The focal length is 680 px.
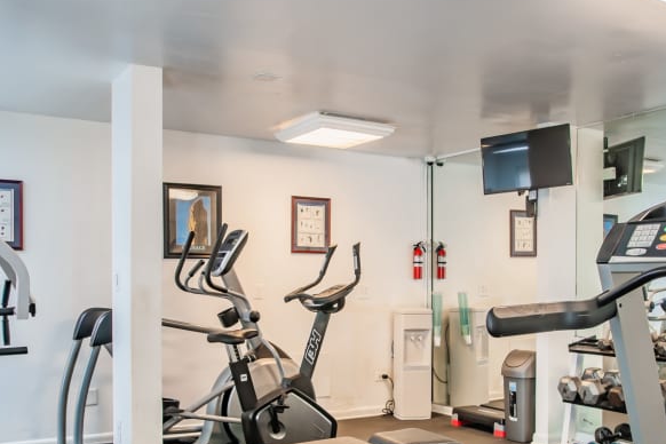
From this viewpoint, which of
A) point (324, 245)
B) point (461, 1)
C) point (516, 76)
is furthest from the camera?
point (324, 245)

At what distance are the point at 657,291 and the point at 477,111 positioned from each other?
5.82 ft

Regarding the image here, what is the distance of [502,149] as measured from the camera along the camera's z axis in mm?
5363

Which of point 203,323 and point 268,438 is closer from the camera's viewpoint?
point 268,438

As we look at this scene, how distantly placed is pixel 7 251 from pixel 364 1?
72.7 inches

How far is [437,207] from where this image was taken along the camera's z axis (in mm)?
6811

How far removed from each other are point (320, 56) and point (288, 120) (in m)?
1.51

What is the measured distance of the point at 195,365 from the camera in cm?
543

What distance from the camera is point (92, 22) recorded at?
325 centimetres

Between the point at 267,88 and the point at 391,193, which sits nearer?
the point at 267,88

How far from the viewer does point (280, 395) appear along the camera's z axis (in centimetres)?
430

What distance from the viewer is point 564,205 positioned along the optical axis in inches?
201

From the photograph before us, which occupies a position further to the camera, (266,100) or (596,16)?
(266,100)

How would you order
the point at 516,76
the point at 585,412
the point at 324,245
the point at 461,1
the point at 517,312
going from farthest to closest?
the point at 324,245 → the point at 585,412 → the point at 516,76 → the point at 461,1 → the point at 517,312

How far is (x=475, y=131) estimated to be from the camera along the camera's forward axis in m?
5.61

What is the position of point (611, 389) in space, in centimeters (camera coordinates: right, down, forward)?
(187, 113, 451)

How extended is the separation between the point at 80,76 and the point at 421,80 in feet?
6.67

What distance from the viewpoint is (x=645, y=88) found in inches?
170

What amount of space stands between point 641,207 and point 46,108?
4.34m

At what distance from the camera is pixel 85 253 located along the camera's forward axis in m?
5.19

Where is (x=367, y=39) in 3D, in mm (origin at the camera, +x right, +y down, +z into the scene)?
(175, -909, 3491)

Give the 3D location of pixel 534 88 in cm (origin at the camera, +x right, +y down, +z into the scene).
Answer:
(126, -83, 434)

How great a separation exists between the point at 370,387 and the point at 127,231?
129 inches
